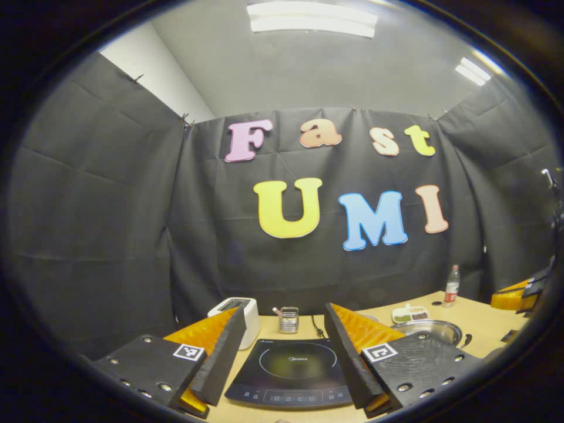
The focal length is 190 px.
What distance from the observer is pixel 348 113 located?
3.585 ft

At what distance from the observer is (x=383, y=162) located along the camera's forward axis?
97.2cm

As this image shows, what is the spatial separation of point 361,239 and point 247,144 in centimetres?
90.0

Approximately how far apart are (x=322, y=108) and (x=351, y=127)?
280mm

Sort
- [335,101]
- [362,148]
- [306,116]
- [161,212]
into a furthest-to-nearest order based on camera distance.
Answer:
1. [335,101]
2. [306,116]
3. [362,148]
4. [161,212]

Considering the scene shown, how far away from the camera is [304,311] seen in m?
0.851

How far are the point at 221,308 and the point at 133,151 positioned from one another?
978 millimetres

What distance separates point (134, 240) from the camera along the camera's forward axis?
681 millimetres

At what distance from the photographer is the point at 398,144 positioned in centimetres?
99.1

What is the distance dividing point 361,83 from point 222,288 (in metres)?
2.625

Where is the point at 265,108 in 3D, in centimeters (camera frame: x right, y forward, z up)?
(-22.2, 210.2, 152.7)

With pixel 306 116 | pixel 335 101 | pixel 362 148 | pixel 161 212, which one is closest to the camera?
pixel 161 212

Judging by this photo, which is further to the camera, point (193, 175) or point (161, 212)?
point (193, 175)

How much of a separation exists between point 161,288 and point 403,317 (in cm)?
117.3

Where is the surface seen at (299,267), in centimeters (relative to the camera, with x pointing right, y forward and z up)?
(8.9, 89.6, -31.4)

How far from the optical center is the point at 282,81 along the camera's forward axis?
1.681 metres

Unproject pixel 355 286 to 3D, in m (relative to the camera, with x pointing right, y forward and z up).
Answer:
(0.385, 0.854, -0.446)

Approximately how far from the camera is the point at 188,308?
841mm

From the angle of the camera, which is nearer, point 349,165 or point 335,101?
point 349,165

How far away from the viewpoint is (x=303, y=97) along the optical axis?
1.924 meters

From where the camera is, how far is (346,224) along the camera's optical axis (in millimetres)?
916

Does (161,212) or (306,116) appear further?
(306,116)

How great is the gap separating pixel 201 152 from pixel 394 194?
1.210 metres
